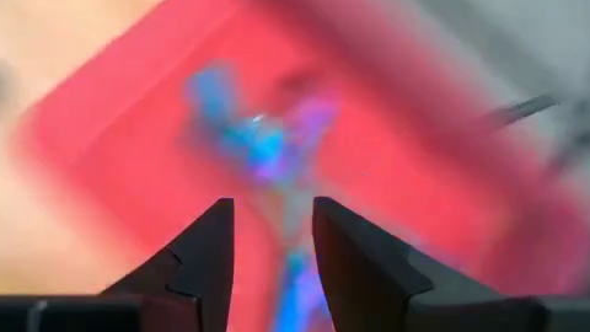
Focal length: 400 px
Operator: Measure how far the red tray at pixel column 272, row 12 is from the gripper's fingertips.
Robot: 0.20m
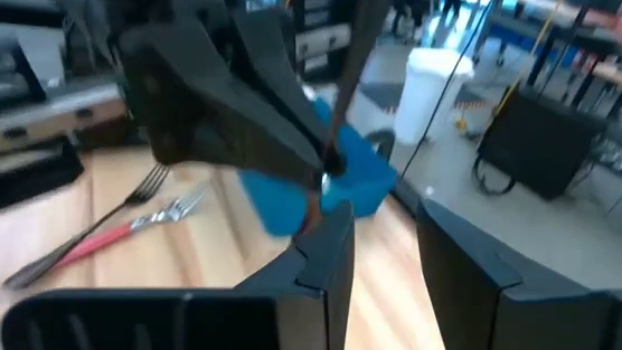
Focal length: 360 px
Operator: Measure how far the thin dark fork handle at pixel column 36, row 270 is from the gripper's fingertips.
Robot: 0.39m
